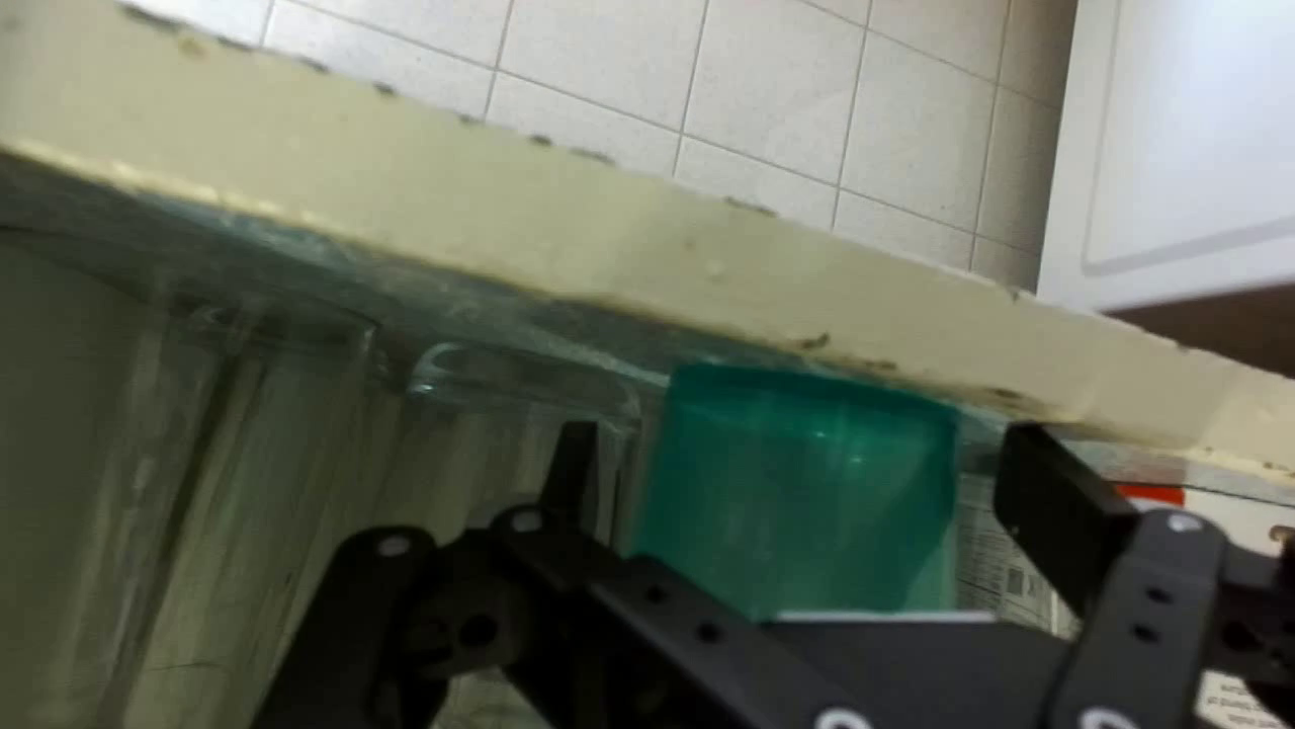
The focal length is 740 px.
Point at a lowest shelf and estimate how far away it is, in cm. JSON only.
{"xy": [568, 228], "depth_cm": 10.6}
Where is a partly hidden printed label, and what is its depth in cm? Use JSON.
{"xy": [1233, 510], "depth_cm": 21.5}
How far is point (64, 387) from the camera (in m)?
0.190
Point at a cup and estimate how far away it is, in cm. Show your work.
Position in the image: (805, 505)
Edges: (645, 485), (956, 508)
Size in pixels = √((956 - 645)² + (508 - 485)²) = 312 px
Physical size ≈ 6.2 cm
Distance from the camera = focal length × physical size / size in pixels = 740 × 6.2 / 312 = 14.7 cm
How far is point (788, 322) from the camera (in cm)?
11.8
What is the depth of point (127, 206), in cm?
10.4
